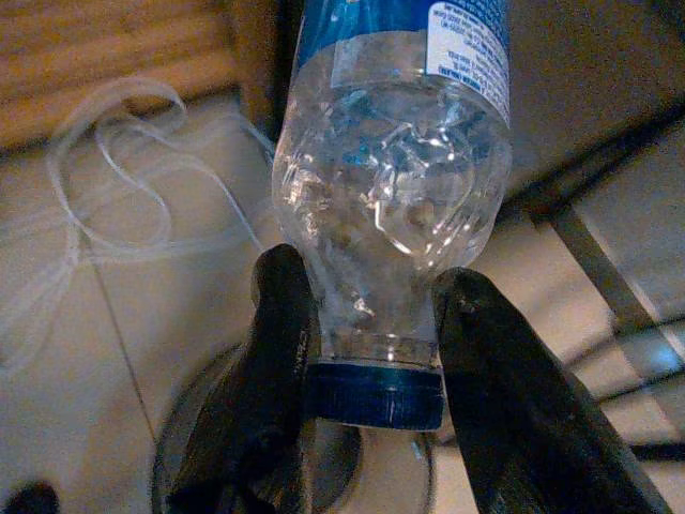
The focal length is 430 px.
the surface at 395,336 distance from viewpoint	0.095 m
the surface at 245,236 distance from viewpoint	0.728 m
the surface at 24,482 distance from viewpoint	0.582 m
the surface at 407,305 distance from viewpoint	0.097 m
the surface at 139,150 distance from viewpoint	0.749 m
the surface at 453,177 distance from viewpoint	0.105 m
